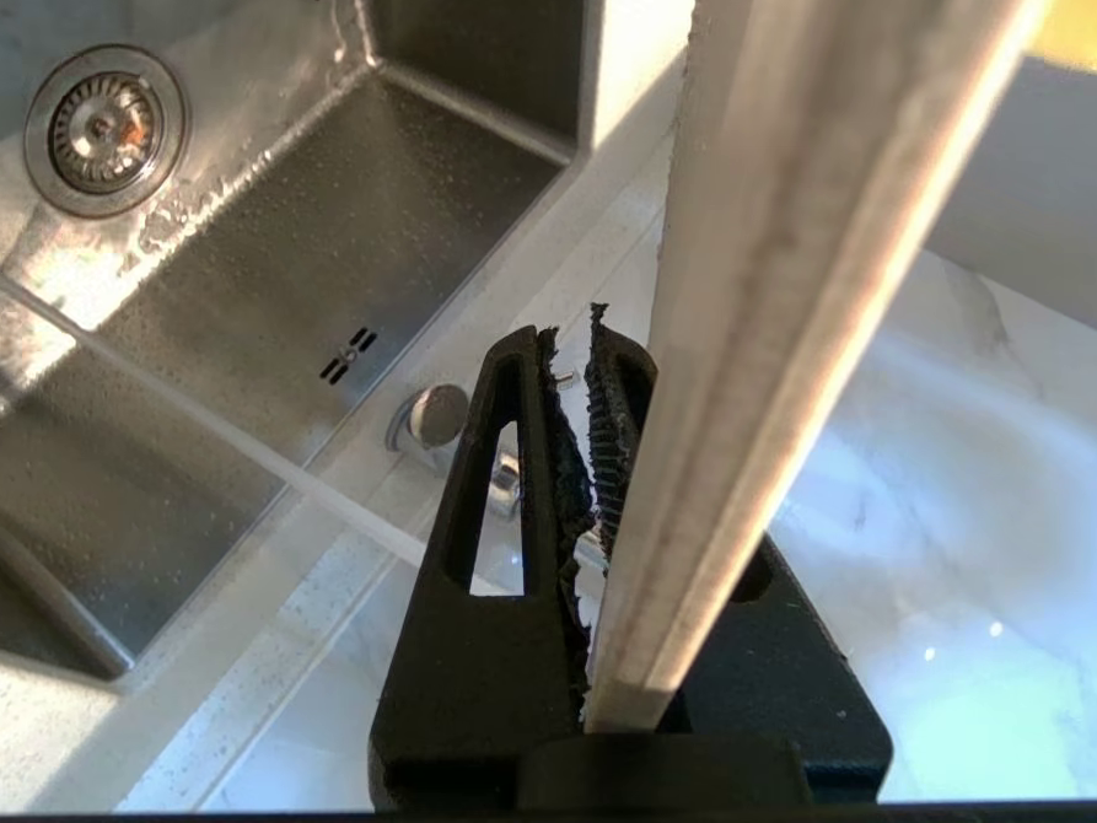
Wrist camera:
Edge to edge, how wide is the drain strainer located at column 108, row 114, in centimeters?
Approximately 11 centimeters.

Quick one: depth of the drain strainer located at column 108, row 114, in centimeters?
Roughly 50 centimeters.

